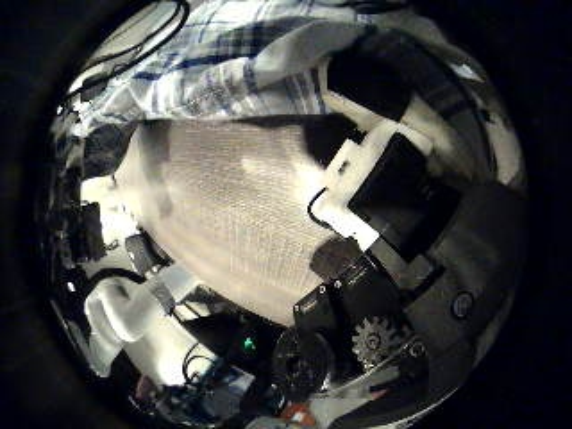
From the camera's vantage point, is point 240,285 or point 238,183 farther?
point 240,285

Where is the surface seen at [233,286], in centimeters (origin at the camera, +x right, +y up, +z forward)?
(-6.2, -9.8, 15.6)

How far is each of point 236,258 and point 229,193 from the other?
68 millimetres

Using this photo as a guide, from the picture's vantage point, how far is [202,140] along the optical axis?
4.08 inches

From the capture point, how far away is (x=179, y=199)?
144 mm

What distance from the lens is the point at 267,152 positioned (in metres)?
0.086

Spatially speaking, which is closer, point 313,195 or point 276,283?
point 313,195

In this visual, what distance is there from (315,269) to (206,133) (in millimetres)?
148

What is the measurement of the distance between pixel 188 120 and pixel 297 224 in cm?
14.8

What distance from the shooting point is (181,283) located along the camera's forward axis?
27.9 cm

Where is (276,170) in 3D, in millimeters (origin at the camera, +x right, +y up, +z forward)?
(-3, 27, 88)

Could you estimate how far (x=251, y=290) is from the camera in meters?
0.143

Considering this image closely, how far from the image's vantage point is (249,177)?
97 mm

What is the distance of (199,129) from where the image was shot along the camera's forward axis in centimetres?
10.2

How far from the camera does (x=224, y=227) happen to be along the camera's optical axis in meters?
0.124

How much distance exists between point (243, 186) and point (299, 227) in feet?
0.171

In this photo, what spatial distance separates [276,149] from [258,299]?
6.32 inches

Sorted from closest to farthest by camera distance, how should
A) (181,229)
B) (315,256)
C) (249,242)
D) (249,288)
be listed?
(315,256) < (249,242) < (249,288) < (181,229)

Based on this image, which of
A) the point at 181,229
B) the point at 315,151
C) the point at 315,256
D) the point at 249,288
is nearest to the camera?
the point at 315,151

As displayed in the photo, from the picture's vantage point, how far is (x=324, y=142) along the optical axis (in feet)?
0.235

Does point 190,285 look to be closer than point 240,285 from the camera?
No

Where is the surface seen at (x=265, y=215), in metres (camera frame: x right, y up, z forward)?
(-0.012, -0.003, 0.102)

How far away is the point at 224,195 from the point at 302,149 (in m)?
0.076
